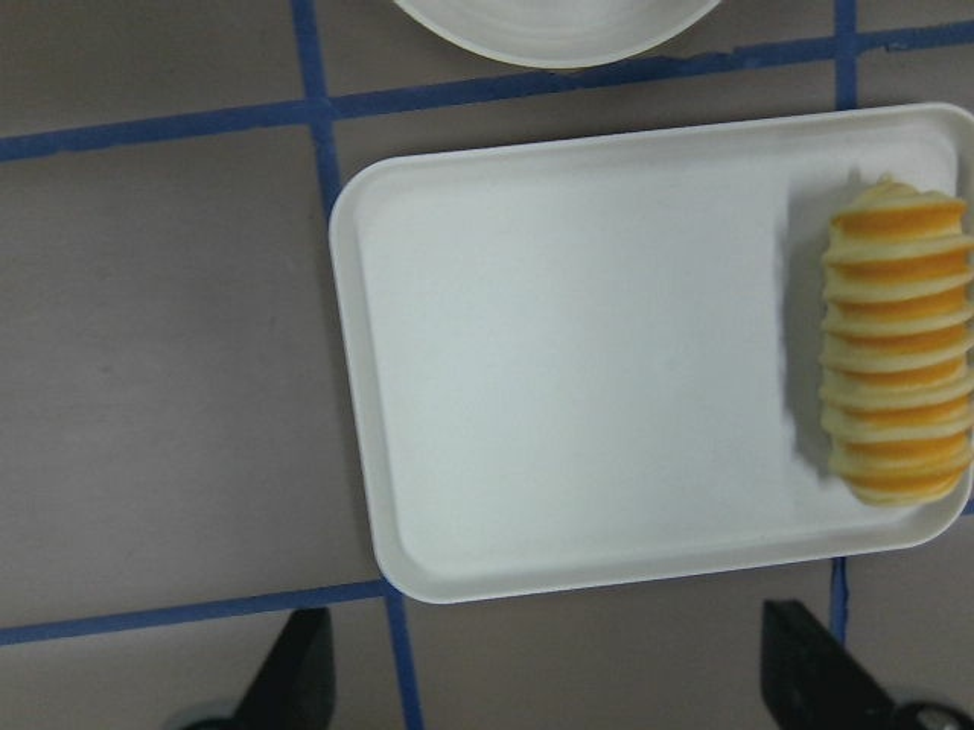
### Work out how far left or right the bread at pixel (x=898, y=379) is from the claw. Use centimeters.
right by 17.1

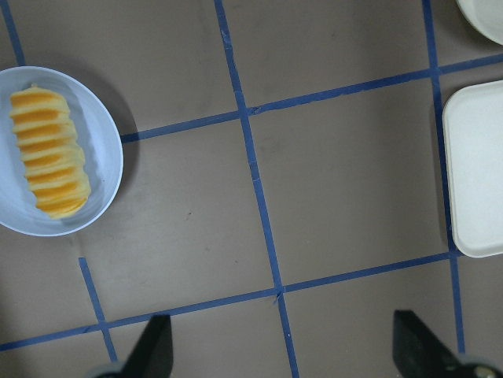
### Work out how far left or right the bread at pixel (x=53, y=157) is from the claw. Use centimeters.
left by 24.0

